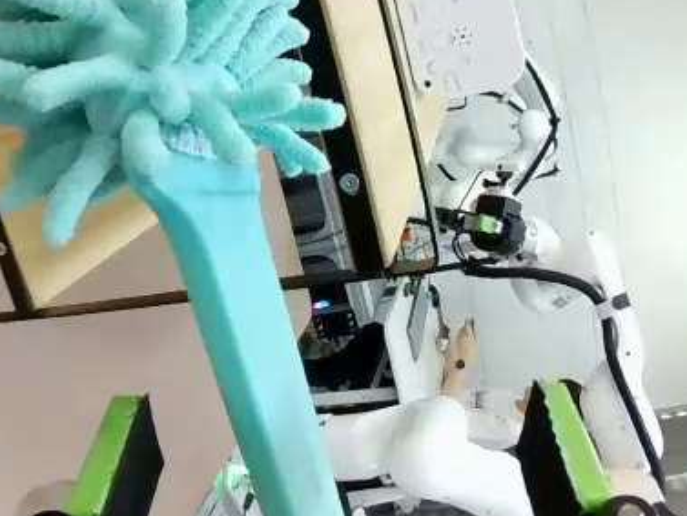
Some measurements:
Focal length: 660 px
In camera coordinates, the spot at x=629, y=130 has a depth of 3.356 metres.
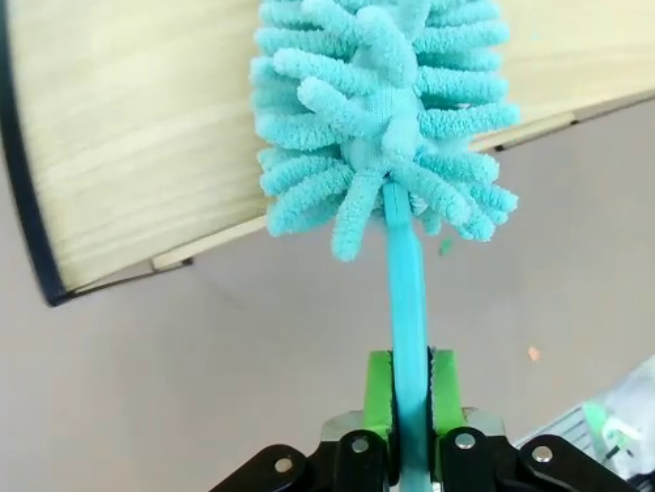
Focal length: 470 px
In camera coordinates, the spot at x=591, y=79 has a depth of 0.212 metres.
